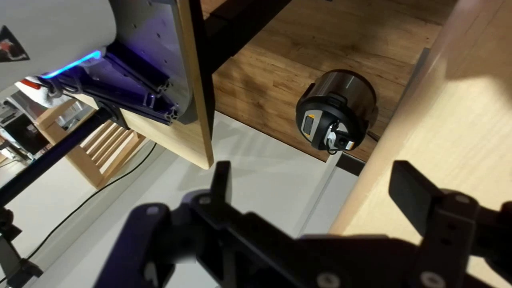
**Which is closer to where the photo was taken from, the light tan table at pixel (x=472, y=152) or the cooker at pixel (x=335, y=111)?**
light tan table

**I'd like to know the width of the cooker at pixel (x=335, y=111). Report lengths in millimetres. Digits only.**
303

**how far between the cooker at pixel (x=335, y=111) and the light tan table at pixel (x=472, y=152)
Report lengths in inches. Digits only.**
32.6

